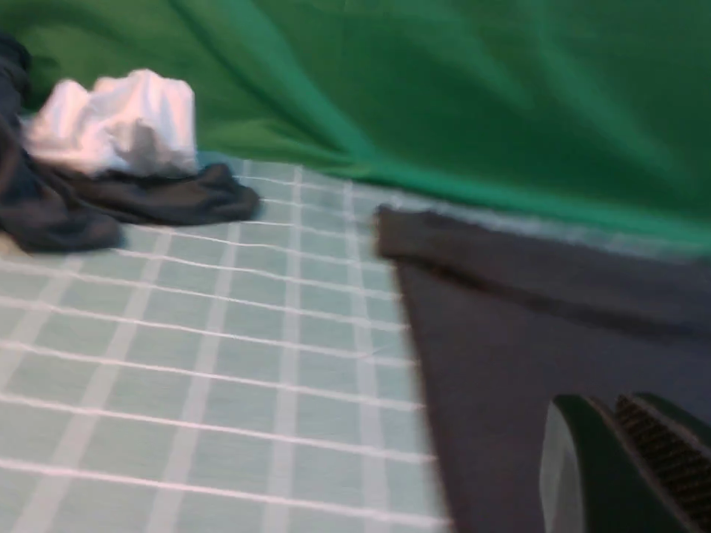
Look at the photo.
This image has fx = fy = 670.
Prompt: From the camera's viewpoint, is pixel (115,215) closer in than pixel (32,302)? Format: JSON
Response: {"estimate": false}

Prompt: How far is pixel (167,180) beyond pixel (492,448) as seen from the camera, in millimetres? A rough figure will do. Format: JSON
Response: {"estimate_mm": 146}

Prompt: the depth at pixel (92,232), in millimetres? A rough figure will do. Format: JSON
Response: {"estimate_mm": 437}

